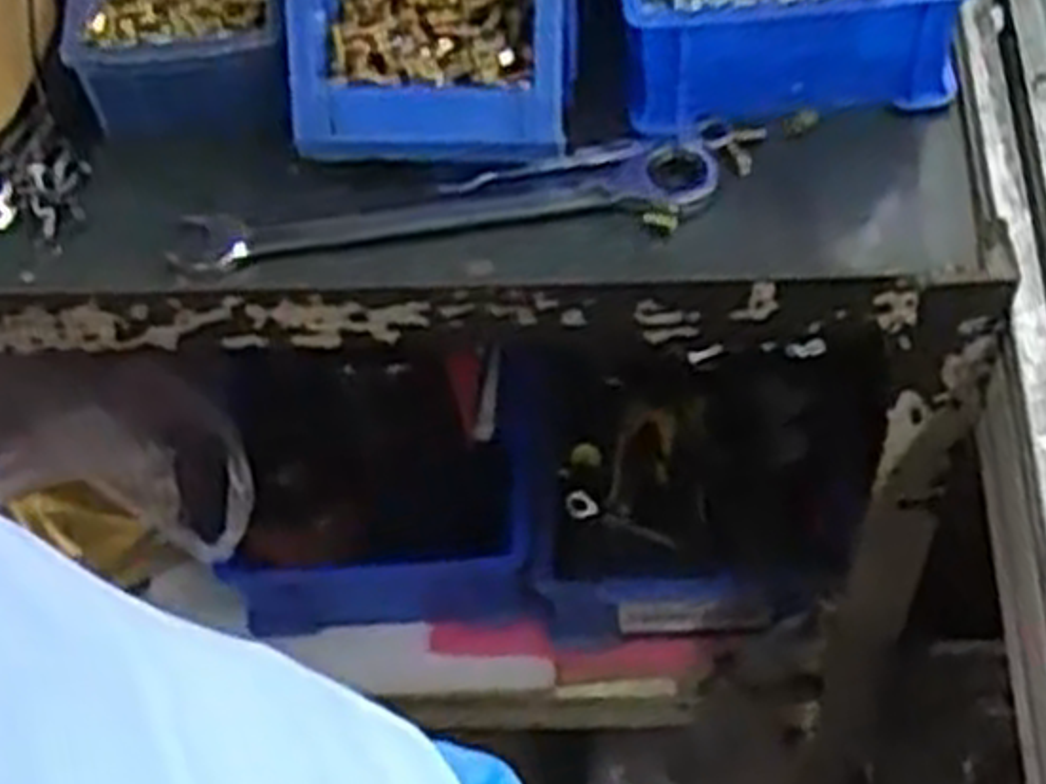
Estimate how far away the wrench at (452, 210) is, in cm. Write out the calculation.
Edge pixels: (177, 233), (720, 180)
True size across the line of sight ≈ 23.1 cm
Size in pixels = √((720 − 177)² + (233 − 180)²) = 546 px
Focal length ≈ 1500 px
Depth = focal length × true size / size in pixels = 1500 × 23.1 / 546 = 63.5 cm
